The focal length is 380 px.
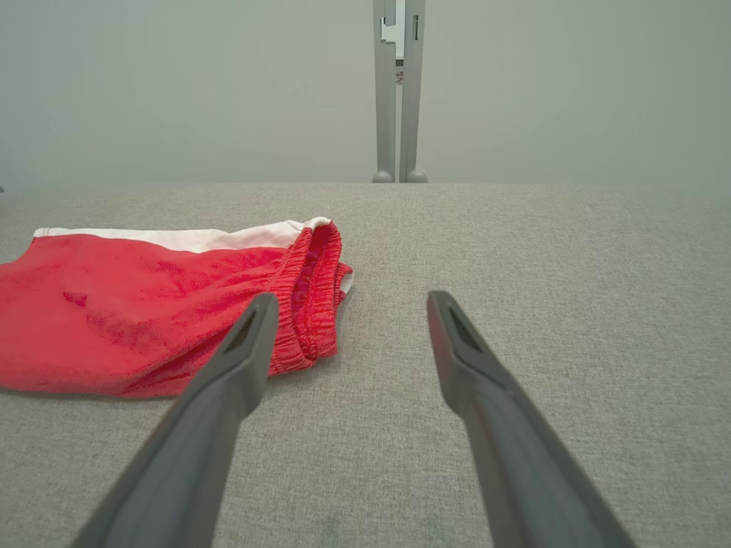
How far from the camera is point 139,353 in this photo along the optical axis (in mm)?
207

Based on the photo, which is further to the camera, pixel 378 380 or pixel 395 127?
pixel 395 127

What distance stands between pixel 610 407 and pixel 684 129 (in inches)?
26.73

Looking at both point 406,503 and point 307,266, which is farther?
point 307,266

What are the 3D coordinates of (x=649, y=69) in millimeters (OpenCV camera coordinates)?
(453, -326, 609)

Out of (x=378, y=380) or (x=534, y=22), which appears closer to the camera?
(x=378, y=380)

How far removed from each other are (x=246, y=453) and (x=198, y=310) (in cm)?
8.4

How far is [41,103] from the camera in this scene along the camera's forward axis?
0.716 meters

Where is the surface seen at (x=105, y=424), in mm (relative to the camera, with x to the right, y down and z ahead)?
(-157, 91, 213)

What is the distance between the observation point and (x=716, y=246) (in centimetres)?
33.7

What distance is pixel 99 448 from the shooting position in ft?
0.666

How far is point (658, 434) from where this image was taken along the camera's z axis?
0.209 m

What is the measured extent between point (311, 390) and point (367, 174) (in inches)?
24.08

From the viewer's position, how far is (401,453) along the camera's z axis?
0.660ft

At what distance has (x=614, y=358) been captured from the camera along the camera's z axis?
0.802 ft

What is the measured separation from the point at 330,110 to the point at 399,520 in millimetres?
675

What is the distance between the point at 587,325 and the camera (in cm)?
26.5

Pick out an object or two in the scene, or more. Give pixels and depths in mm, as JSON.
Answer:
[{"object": "shorts", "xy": [132, 312], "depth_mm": 221}]
